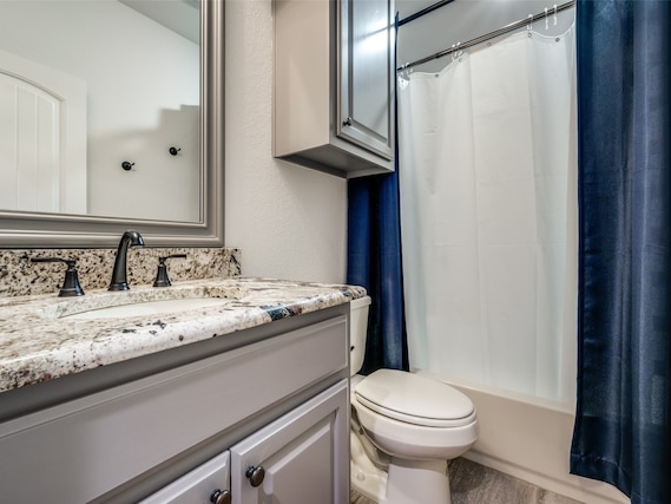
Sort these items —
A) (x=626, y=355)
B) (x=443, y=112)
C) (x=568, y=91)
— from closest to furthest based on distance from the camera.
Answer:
1. (x=626, y=355)
2. (x=568, y=91)
3. (x=443, y=112)

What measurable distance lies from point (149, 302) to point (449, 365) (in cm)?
131

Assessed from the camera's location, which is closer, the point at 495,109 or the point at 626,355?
the point at 626,355

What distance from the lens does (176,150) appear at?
97cm

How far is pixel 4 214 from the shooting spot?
65 cm

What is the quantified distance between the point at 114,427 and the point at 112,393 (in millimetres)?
40

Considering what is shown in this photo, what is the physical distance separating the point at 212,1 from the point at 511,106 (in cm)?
117

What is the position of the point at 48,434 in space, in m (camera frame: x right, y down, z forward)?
(-0.29, 0.18, 0.32)

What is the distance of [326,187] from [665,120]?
1133 mm

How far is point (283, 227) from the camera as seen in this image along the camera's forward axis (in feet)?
4.17

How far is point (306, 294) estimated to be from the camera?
2.22 ft

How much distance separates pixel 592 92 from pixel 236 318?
133 cm

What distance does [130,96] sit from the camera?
2.87 ft

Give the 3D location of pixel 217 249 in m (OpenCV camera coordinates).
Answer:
(-0.38, -0.01, 1.02)

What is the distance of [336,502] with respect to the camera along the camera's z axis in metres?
0.75

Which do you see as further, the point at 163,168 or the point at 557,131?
the point at 557,131

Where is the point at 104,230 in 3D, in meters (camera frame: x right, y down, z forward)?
(-0.58, -0.05, 0.79)

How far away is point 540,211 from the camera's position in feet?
4.23

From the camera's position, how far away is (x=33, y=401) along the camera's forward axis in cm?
31

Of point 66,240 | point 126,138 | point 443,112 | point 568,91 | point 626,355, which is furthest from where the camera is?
point 443,112

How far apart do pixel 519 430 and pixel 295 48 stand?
5.53 ft

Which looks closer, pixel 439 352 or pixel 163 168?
pixel 163 168

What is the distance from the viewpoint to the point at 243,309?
1.68 ft
